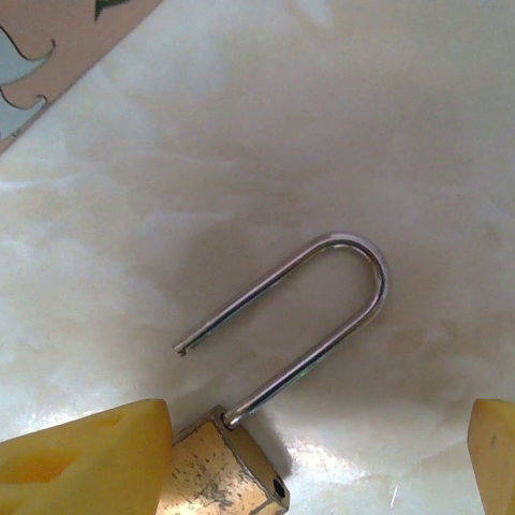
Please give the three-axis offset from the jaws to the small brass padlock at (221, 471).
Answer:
left: 2.3 centimetres / down: 1.3 centimetres / back: 0.2 centimetres
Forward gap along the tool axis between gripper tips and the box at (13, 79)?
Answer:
approximately 2.2 centimetres
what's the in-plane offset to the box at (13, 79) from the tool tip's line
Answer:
left: 6.1 centimetres / up: 6.9 centimetres
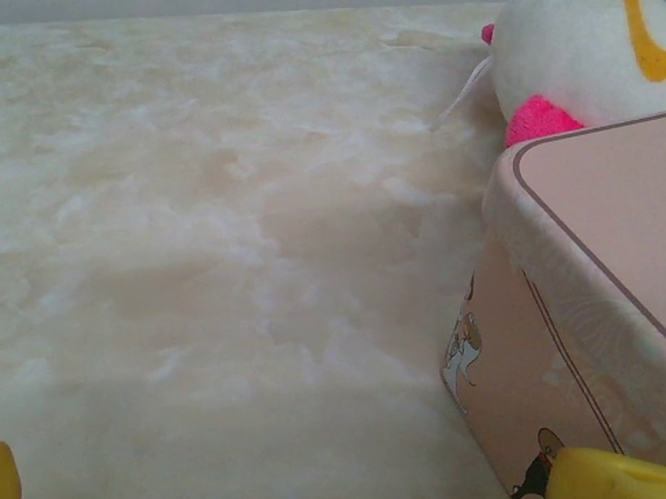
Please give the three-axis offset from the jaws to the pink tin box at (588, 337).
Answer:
right: 6.0 centimetres / up: 1.6 centimetres / forward: 1.9 centimetres
